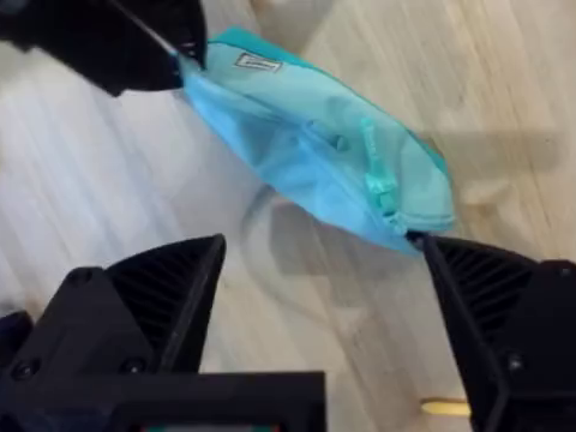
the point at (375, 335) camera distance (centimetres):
38
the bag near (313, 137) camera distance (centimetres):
29
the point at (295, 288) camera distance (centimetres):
39
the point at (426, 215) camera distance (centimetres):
29
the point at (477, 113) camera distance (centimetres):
34
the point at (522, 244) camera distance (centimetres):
35
